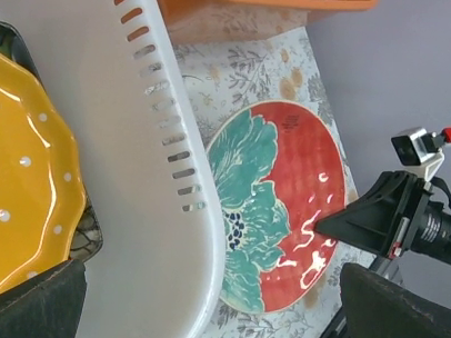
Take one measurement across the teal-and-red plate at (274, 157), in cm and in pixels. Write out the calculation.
Real size ≈ 21.4 cm
Edges: (270, 101), (288, 306)
Apparent size = √((288 - 270)² + (306 - 101)²) = 206 px
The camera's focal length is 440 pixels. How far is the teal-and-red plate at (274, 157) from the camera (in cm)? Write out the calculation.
Distance = focal length × real size / apparent size = 440 × 21.4 / 206 = 45.7 cm
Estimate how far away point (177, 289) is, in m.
0.303
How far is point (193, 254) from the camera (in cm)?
30.0
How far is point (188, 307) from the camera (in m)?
0.288
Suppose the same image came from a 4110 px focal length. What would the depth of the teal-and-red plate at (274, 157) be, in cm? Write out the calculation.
Distance = focal length × real size / apparent size = 4110 × 21.4 / 206 = 427.0 cm
